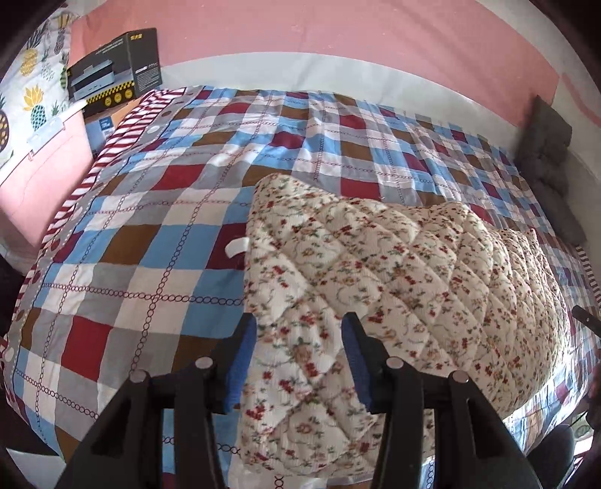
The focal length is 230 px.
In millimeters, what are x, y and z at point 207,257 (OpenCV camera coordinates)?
(-105, 0, 254)

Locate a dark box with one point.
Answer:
(112, 68)

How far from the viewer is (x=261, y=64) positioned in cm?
55.7

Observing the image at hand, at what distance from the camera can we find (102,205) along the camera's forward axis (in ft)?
0.934

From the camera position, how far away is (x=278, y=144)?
1.441 feet

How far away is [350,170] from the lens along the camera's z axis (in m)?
0.409

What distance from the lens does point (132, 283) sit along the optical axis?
217 millimetres

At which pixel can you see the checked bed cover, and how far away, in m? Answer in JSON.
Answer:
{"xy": [150, 233], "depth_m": 0.262}

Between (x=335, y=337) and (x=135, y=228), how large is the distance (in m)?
0.297

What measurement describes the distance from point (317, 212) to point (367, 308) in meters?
0.097

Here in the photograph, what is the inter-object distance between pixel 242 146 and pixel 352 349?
434mm

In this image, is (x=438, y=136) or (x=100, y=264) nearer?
(x=100, y=264)

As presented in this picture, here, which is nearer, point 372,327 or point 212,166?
point 372,327

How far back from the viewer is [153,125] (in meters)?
0.446

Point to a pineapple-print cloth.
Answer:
(30, 87)

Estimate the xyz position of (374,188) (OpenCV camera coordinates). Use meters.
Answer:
(0.137, -0.124, 0.384)

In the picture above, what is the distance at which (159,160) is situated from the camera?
0.362m

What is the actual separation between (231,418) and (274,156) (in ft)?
1.351

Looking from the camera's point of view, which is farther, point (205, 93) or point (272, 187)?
point (205, 93)

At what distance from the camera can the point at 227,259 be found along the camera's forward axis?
257 millimetres
